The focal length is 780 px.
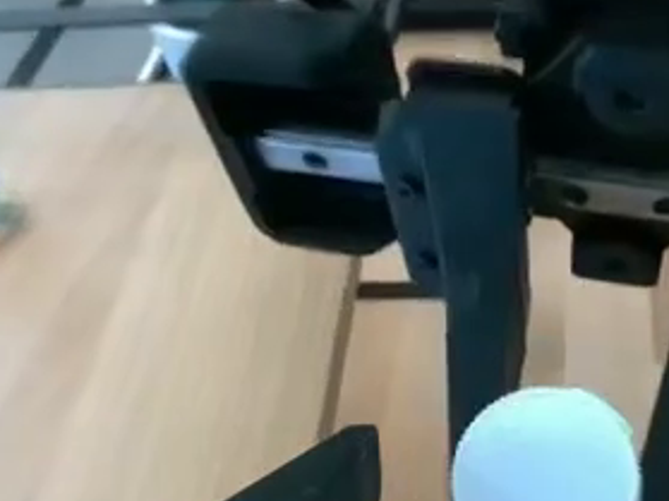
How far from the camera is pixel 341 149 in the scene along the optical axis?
0.18 meters

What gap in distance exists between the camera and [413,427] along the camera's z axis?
14.70 inches

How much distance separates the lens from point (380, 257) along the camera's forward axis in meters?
0.45

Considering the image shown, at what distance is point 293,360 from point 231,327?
0.083 feet

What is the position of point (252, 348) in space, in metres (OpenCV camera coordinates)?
(-0.024, 0.030, 0.246)

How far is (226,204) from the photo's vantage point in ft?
0.95

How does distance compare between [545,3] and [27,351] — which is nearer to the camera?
[545,3]

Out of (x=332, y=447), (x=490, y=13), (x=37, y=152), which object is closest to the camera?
(x=332, y=447)

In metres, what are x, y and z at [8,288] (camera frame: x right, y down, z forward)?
(-0.106, 0.014, 0.287)

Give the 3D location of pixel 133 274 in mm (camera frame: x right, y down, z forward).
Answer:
(-65, 9, 277)

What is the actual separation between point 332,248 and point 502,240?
0.233 feet

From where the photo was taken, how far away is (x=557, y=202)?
165 millimetres

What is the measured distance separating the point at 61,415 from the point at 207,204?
0.09m

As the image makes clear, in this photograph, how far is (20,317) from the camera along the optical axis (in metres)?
0.28

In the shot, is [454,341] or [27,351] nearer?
[454,341]

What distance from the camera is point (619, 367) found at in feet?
1.20

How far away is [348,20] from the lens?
0.554 ft

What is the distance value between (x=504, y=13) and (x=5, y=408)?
188mm

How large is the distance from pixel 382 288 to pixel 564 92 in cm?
28.3

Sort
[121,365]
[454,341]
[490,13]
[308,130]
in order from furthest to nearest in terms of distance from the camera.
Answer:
[490,13] > [121,365] > [308,130] > [454,341]

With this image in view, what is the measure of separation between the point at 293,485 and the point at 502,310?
0.06 metres

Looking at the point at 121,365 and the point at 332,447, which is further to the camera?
the point at 121,365

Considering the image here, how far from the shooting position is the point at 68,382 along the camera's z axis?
0.25 m
